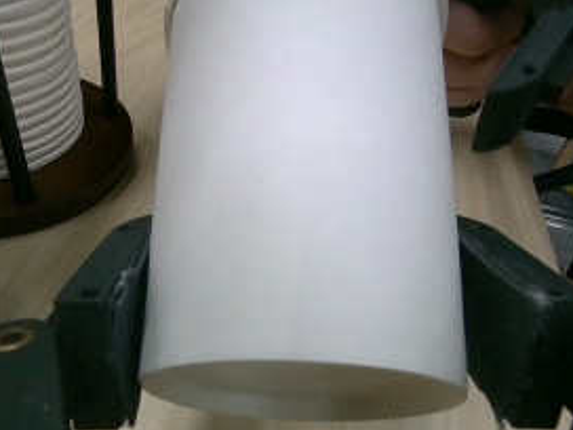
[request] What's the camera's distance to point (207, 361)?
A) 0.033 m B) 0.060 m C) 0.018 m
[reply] B) 0.060 m
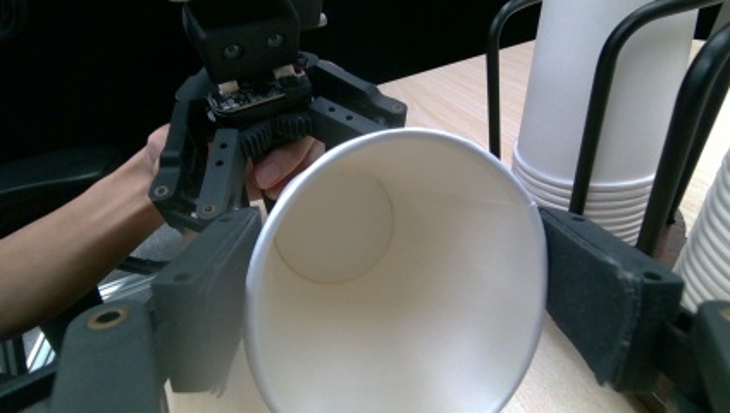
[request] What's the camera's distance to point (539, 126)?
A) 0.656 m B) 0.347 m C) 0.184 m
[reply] C) 0.184 m
